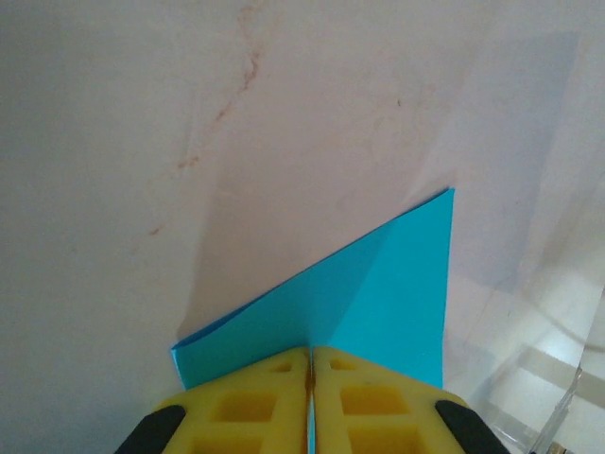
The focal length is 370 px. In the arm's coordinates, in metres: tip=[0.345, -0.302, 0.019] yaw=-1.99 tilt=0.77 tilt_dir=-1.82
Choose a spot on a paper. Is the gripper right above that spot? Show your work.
Paper: at (371, 302)
Spot straight below the gripper: (306, 362)
Offset right in the picture: about 0.024 m
Offset up in the picture: about 0.008 m
Picture right, in the arm's axes = (cos(yaw), sin(yaw)) = (cos(-1.99), sin(-1.99)) = (-0.407, -0.913)
Picture up, in the arm's axes = (-sin(yaw), cos(yaw)) = (0.913, -0.407)
Move = offset right * picture right + offset up * picture up = 0.024 * (-0.407, -0.913) + 0.008 * (0.913, -0.407) = (-0.002, -0.025) m
Goal = tip + move = (0.345, -0.302) + (-0.002, -0.025) = (0.343, -0.327) m
Length of the move = sqrt((-0.002)^2 + (-0.025)^2) = 0.025 m
Lined up (within 0.02 m)? 0.025 >= 0.02, so no
